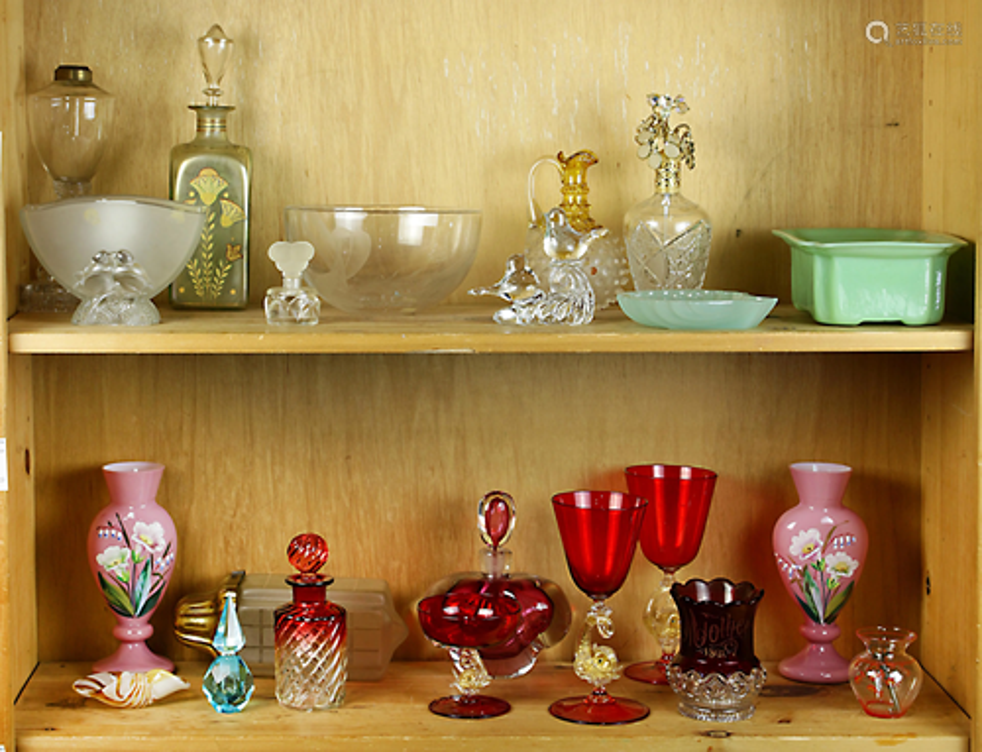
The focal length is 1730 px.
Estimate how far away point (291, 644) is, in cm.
156.9
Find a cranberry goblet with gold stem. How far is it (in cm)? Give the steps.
Pixel: (668, 546)
Edge pixels: (654, 682), (676, 466)
Size in pixels = sqrt((676 - 654)**2 + (682 - 466)**2) = 217 px
Real size ~ 20.6 cm
Depth = focal length * real size / size in pixels = 1730 * 20.6 / 217 = 164.2 cm
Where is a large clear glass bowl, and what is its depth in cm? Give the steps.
Pixel: (385, 254)
Edge pixels: (287, 238), (474, 256)
Size in pixels = sqrt((474 - 287)**2 + (256 - 238)**2) = 188 px
Real size ~ 16.9 cm
Depth = focal length * real size / size in pixels = 1730 * 16.9 / 188 = 155.5 cm
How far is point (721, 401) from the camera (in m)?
1.719
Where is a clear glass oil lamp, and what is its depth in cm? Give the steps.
Pixel: (65, 158)
Edge pixels: (46, 311), (79, 65)
Size in pixels = sqrt((79 - 46)**2 + (311 - 65)**2) = 248 px
Real size ~ 22.9 cm
Depth = focal length * real size / size in pixels = 1730 * 22.9 / 248 = 159.7 cm
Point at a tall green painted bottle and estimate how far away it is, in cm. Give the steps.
Pixel: (215, 191)
Edge pixels: (213, 26), (215, 307)
Size in pixels = sqrt((215 - 213)**2 + (307 - 26)**2) = 281 px
Real size ~ 26.2 cm
Depth = focal length * real size / size in pixels = 1730 * 26.2 / 281 = 161.3 cm
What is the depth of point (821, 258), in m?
1.529
